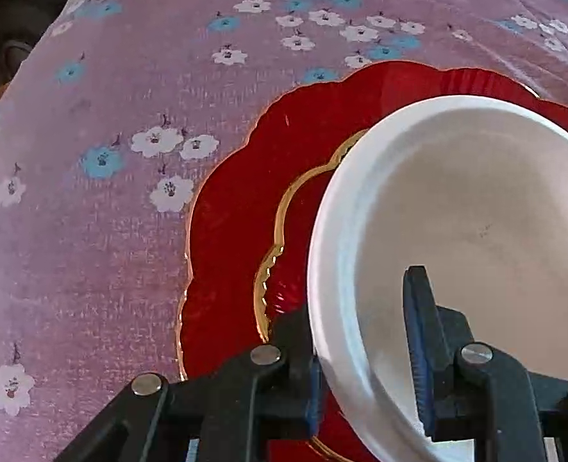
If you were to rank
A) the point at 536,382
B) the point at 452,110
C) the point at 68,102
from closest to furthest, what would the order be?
the point at 536,382 → the point at 452,110 → the point at 68,102

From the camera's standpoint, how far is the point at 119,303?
0.488 feet

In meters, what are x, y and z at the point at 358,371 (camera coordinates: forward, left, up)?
(0.082, -0.015, -0.031)

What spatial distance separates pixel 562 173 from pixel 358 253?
3.70 inches

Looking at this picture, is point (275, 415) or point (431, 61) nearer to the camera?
point (275, 415)

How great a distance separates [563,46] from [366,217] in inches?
12.38

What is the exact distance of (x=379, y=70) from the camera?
0.16 metres

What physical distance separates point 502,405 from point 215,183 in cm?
10.3

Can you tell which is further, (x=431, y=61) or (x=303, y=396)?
(x=431, y=61)

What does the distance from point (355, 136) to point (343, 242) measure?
3.01 inches

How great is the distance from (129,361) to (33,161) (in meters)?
0.12

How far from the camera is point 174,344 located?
14.2 cm

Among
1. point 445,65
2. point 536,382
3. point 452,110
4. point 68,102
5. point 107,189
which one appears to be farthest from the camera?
point 445,65

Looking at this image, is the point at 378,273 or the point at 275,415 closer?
the point at 275,415

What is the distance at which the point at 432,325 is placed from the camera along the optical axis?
0.285ft

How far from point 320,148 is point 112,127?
12.0 centimetres

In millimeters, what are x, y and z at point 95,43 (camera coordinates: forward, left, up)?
(234, 140, 122)

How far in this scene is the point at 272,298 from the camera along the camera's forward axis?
0.13m

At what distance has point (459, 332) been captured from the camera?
0.08m

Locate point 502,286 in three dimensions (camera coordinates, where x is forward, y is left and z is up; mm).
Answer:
(133, -81, -24)

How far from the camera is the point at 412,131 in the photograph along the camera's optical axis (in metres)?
0.11

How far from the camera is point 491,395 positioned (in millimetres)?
63

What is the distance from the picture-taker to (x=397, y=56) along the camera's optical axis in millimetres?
237
